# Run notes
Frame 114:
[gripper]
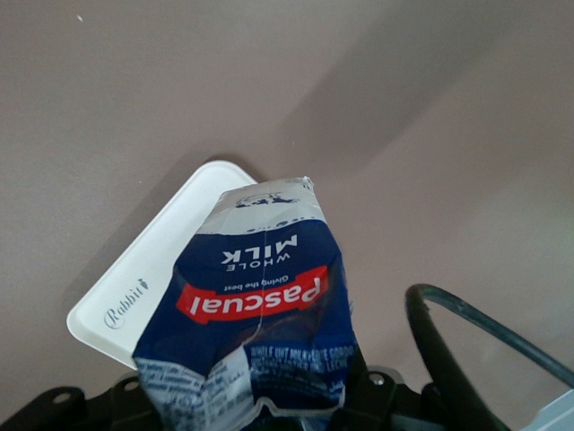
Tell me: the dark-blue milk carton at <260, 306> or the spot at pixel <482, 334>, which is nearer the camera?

The dark-blue milk carton at <260, 306>

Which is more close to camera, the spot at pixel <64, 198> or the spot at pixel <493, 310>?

The spot at pixel <64, 198>

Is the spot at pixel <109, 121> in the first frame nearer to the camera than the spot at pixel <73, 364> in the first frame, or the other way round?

The spot at pixel <109, 121> in the first frame

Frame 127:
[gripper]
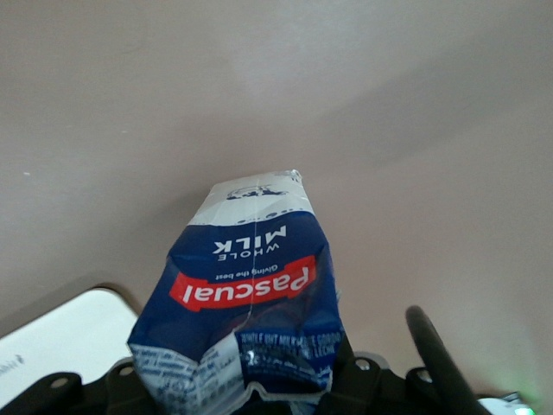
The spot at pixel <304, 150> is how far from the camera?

42.5 cm

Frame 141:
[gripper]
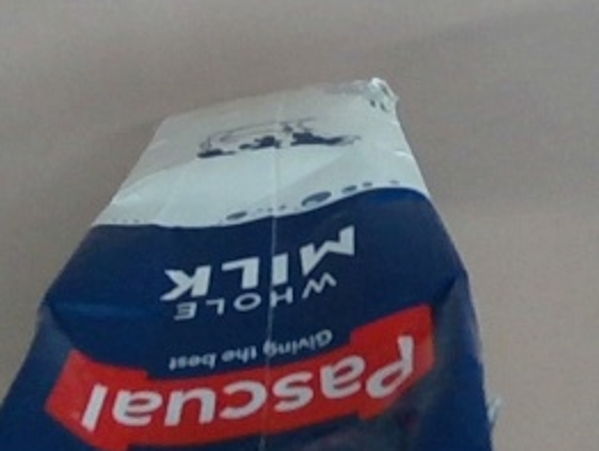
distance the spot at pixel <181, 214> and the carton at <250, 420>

7.3 cm

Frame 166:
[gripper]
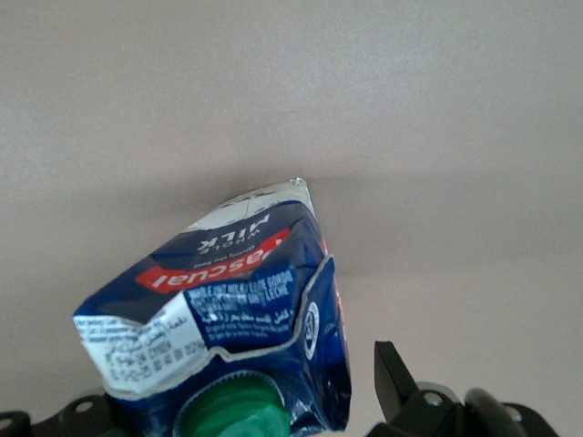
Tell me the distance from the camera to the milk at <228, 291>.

10.0 cm

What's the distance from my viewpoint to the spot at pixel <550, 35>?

25.1 cm

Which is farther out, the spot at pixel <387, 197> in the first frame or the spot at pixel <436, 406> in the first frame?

The spot at pixel <387, 197> in the first frame

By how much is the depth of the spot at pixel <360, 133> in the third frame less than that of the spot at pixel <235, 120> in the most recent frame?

4.8 cm

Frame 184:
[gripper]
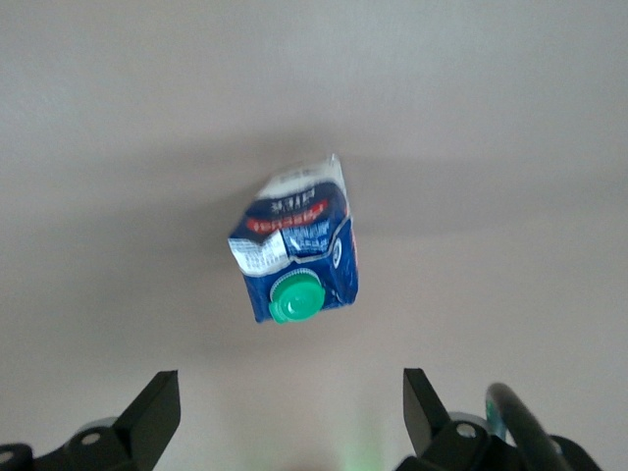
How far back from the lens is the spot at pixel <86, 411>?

52.5 cm

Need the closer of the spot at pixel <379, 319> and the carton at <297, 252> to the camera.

The carton at <297, 252>

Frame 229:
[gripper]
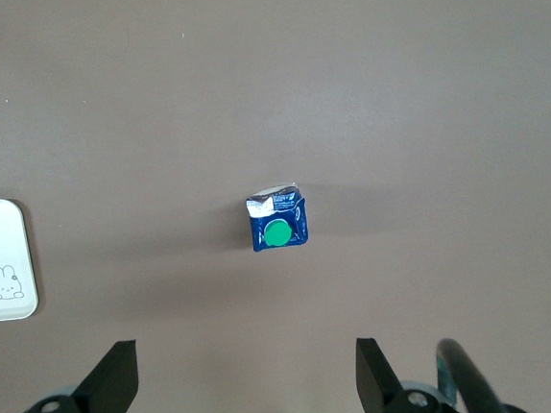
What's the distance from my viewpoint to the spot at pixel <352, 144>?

63.9 cm

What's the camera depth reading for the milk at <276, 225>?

45.5 cm

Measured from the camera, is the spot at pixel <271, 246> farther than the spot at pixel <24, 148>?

No

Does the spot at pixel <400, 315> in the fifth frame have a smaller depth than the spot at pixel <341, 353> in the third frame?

No

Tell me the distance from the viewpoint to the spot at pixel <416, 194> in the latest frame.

64.9 cm

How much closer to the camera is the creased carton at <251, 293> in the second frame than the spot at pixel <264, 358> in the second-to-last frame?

36.7 cm

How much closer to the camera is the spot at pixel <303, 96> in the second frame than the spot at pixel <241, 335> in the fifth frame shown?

7.4 cm

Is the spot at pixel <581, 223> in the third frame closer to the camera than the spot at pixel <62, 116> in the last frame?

Yes

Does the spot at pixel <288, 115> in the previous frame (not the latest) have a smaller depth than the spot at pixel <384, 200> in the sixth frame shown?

Yes

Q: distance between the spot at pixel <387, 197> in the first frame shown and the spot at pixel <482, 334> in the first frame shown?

30.1 cm

